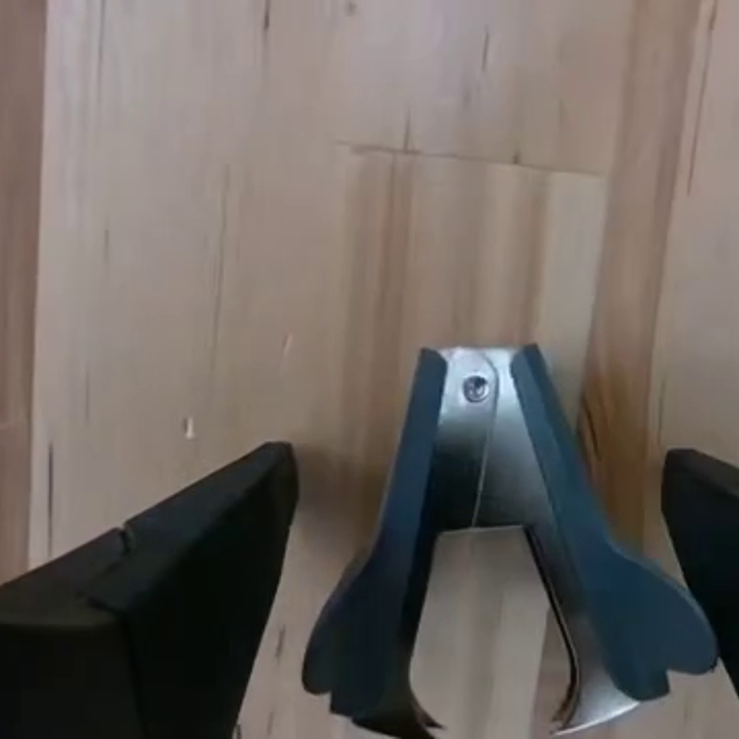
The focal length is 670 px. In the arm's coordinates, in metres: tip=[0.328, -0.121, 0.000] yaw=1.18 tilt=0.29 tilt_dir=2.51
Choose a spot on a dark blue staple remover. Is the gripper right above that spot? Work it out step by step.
Dark blue staple remover: at (584, 555)
Spot straight below the gripper: (481, 491)
Gap right in the picture ≈ 0.010 m
Gap up in the picture ≈ -0.003 m
Picture right, in the arm's axes = (cos(yaw), sin(yaw)) = (cos(1.18), sin(1.18)) = (0.381, 0.925)
Picture up, in the arm's axes = (-sin(yaw), cos(yaw)) = (-0.925, 0.381)
Move = gap right * picture right + gap up * picture up = 0.010 * (0.381, 0.925) + (-0.003) * (-0.925, 0.381) = (0.007, 0.008) m
Target = tip + move = (0.328, -0.121) + (0.007, 0.008) = (0.335, -0.113) m
Distance to move = sqrt(0.007^2 + 0.008^2) = 0.011 m
Lined up (within 0.02 m)? 0.011 < 0.02, so yes
